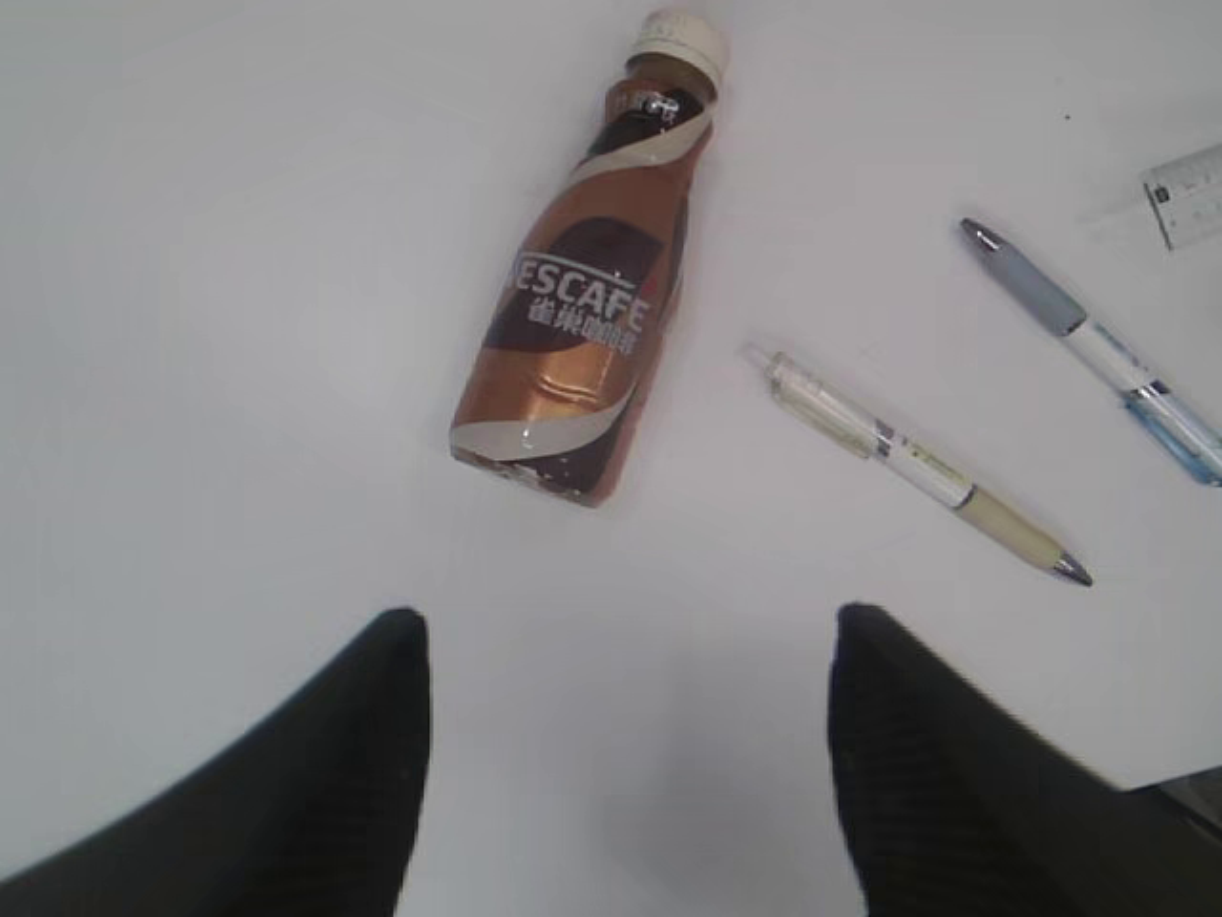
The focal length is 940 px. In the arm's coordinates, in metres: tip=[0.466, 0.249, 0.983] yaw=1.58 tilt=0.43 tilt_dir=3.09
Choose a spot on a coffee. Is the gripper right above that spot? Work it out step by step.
Coffee: pixel (583, 335)
Going straight down, the gripper lands at: (605, 547)
Error right in the picture ≈ -0.008 m
Error up in the picture ≈ 0.070 m
Picture right, in the arm's axes = (cos(yaw), sin(yaw)) = (cos(1.58), sin(1.58)) = (-0.009, 1.000)
Picture up, in the arm's axes = (-sin(yaw), cos(yaw)) = (-1.000, -0.009)
Move = error right * picture right + error up * picture up = -0.008 * (-0.009, 1.000) + 0.070 * (-1.000, -0.009) = (-0.070, -0.009) m
Target = tip + move = (0.466, 0.249) + (-0.070, -0.009) = (0.396, 0.240) m
Length of the move = sqrt((-0.070)^2 + (-0.009)^2) = 0.071 m
Lined up (within 0.02 m)? 0.071 >= 0.02, so no
